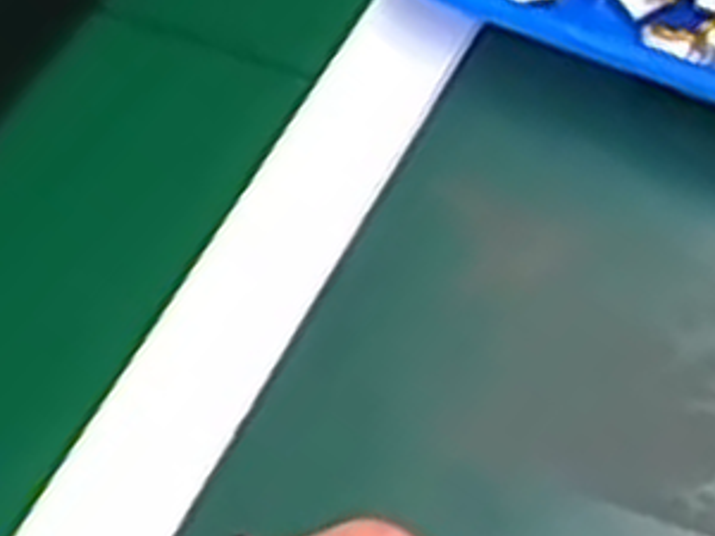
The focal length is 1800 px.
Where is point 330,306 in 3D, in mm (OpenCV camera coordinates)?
(-9, 12, 581)

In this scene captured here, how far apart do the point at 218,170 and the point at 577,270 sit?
12.8cm

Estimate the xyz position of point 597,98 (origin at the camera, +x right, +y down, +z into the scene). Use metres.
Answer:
(0.083, -0.059, 0.621)

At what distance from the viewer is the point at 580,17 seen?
0.631m

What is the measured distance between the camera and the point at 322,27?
24.88 inches

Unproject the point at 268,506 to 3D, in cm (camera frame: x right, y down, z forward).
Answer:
(-2.6, 6.9, 53.1)

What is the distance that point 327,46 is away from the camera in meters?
0.629

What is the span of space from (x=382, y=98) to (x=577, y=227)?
0.295 feet

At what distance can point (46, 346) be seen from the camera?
588 millimetres

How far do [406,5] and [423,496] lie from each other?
0.614ft

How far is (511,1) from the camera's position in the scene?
633mm

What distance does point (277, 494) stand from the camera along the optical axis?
20.99 inches

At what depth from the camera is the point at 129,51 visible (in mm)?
655

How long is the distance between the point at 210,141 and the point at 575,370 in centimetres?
15.2

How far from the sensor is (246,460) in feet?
1.769

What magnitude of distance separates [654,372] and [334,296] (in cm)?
10.5

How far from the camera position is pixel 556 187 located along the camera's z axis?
0.607 meters
